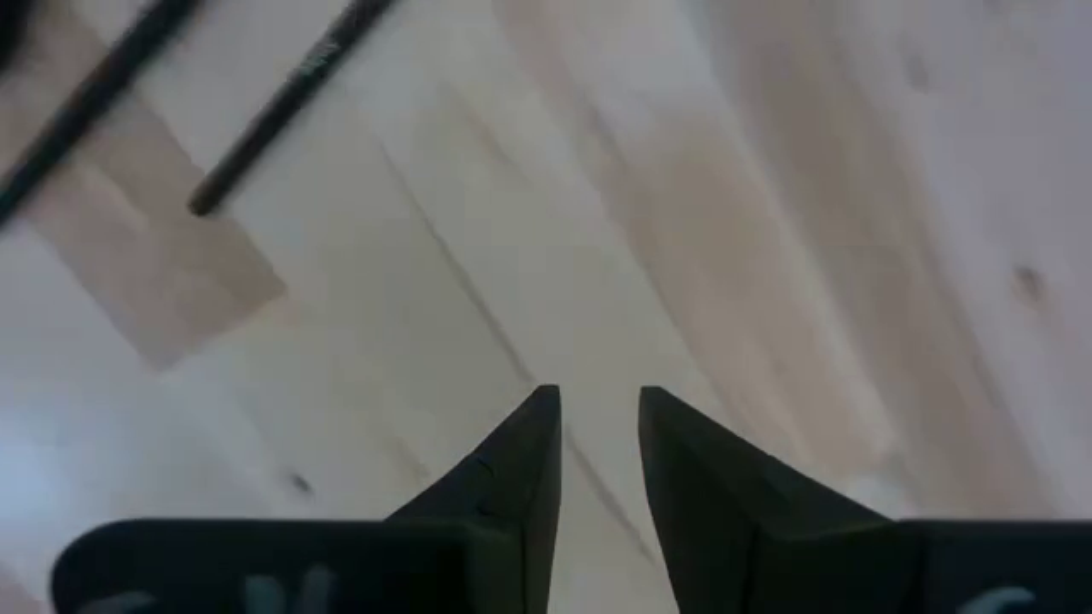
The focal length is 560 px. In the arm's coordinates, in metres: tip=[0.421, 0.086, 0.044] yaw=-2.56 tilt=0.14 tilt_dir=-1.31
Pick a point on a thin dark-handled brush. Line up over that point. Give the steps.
Thin dark-handled brush: at (335, 45)
Going straight down, the gripper lands at: (574, 331)
Offset right in the image ≈ -0.062 m
Offset up in the image ≈ 0.077 m
Image right, in the arm's axes = (cos(yaw), sin(yaw)) = (cos(-2.56), sin(-2.56)) = (-0.836, -0.549)
Image up, in the arm's axes = (-sin(yaw), cos(yaw)) = (0.549, -0.836)
Move = offset right · image right + offset up · image up = -0.062 · (-0.836, -0.549) + 0.077 · (0.549, -0.836) = (0.094, -0.030) m
New position = tip + move = (0.421, 0.086) + (0.094, -0.030) = (0.515, 0.056) m
Length of the move = √(0.094² + (-0.030)²) = 0.099 m
Lined up to begin with (within 0.02 m)? 0.099 ≥ 0.02, so no
